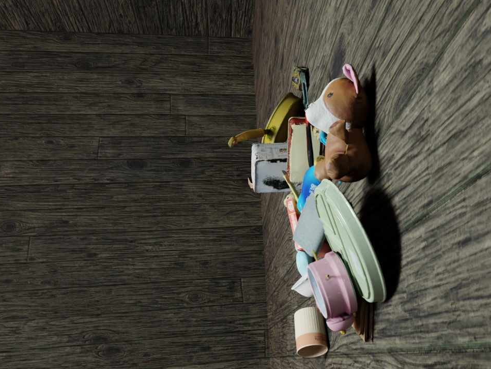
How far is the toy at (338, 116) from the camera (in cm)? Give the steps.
Opposite edges: (344, 64), (351, 182)
Physical span ≈ 21.0 cm
Apparent span = sqrt((351 - 344)^2 + (182 - 64)^2) = 118 px
Focal length ≈ 470 px
Depth = focal length * physical span / apparent span = 470 * 21.0 / 118 = 83.6 cm
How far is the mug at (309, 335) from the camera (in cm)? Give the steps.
Opposite edges: (306, 307), (313, 357)
Physical span ≈ 13.5 cm
Apparent span = sqrt((313 - 306)^2 + (357 - 307)^2) = 50 px
Depth = focal length * physical span / apparent span = 470 * 13.5 / 50 = 126.9 cm
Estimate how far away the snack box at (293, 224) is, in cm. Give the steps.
Opposite edges: (288, 194), (301, 251)
Physical span ≈ 16.3 cm
Apparent span = sqrt((301 - 288)^2 + (251 - 194)^2) = 58 px
Depth = focal length * physical span / apparent span = 470 * 16.3 / 58 = 132.1 cm
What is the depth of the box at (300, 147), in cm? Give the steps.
Opposite edges: (301, 116), (299, 184)
Physical span ≈ 17.9 cm
Apparent span = sqrt((301 - 299)^2 + (184 - 116)^2) = 68 px
Depth = focal length * physical span / apparent span = 470 * 17.9 / 68 = 123.7 cm
